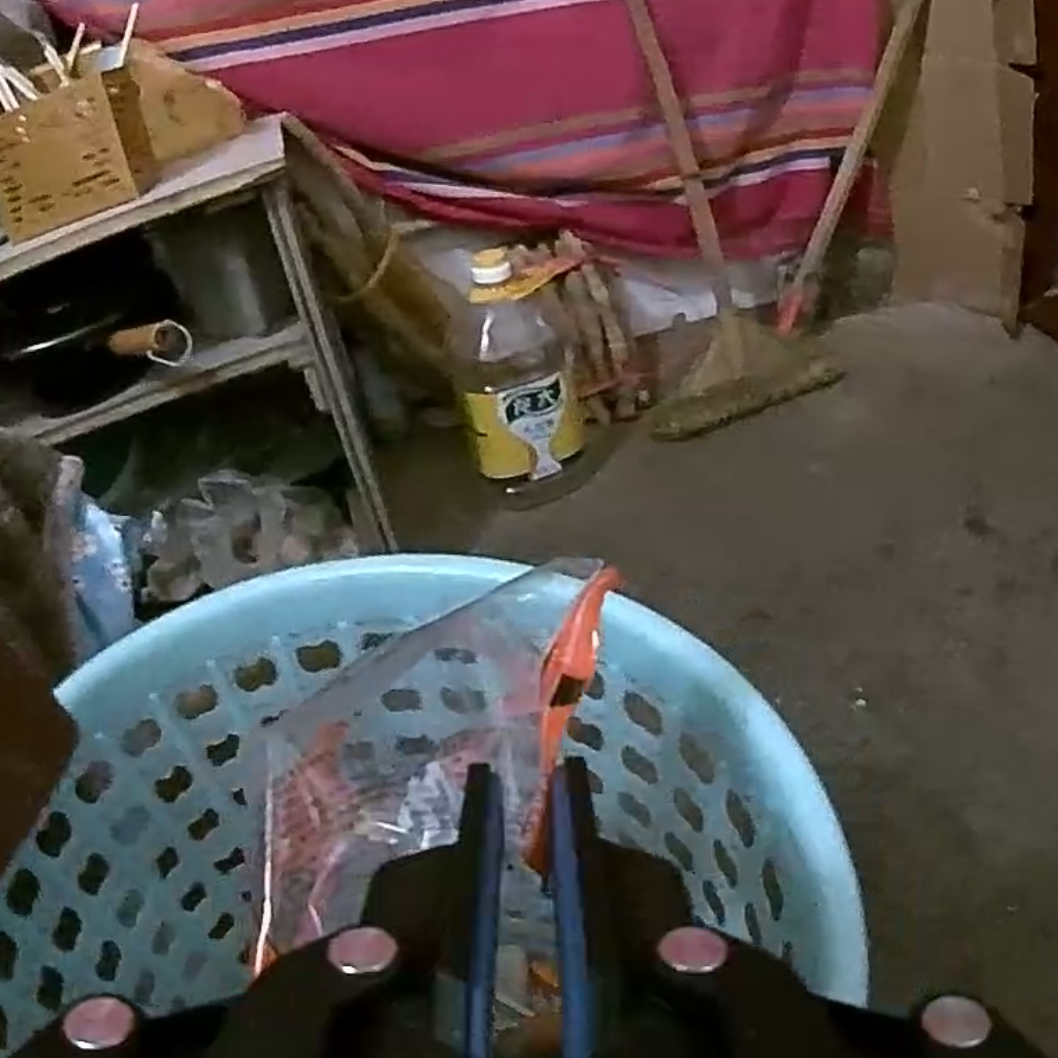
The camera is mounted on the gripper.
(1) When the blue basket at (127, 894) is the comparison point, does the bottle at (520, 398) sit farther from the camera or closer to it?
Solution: farther
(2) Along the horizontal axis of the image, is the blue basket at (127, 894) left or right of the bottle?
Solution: left
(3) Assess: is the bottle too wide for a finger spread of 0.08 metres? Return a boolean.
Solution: true
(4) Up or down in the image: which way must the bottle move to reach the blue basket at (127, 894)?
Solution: down
